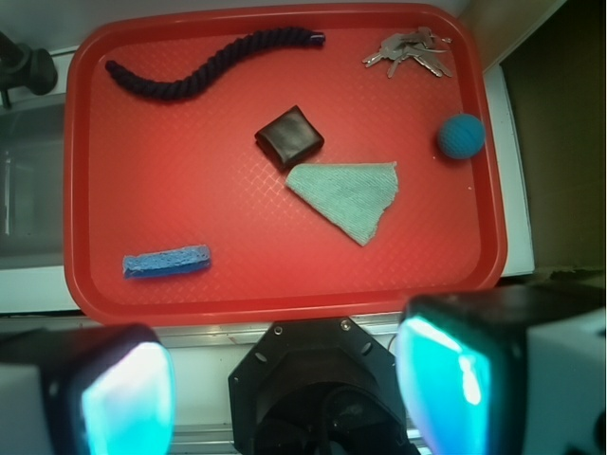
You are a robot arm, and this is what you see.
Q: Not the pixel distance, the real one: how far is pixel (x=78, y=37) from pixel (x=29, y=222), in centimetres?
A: I get 20.3 cm.
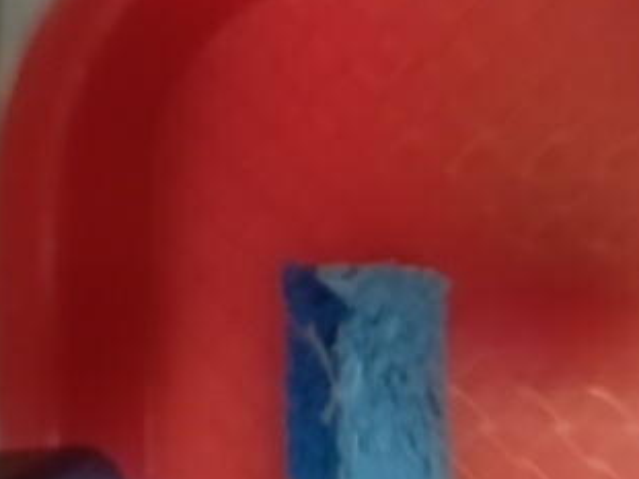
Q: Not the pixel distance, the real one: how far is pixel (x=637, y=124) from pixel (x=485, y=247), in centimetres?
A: I get 3.5 cm.
